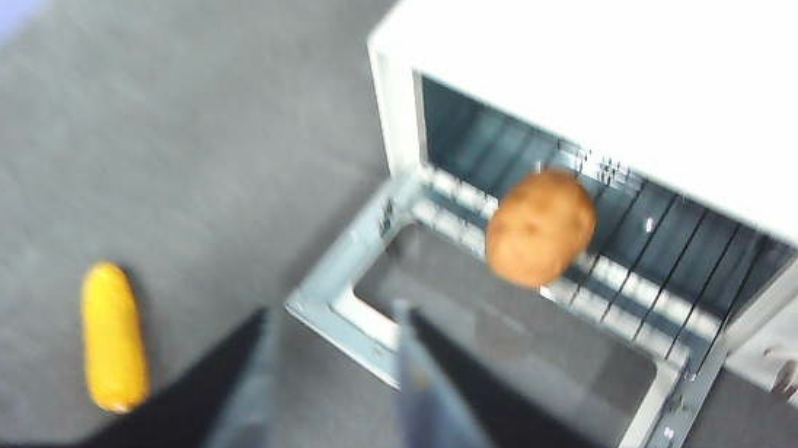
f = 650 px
If a tracker's offset is estimated x minus true x (rightward positive), and it put the estimate on the orange-brown potato when the truth was the yellow corn cob, is the offset positive or negative?
a: positive
b: negative
a

Which way in the image should the yellow corn cob be dragged so it ends up nearer the orange-brown potato, left or right?
a: right
b: left
a

